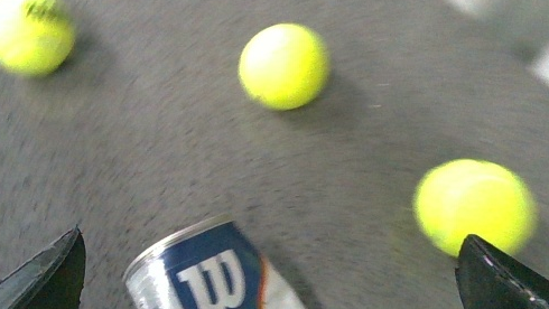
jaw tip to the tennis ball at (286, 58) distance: 24.5 centimetres
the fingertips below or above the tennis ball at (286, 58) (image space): below
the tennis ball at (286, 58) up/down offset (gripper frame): 3.9 centimetres down
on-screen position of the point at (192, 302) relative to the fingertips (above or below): below
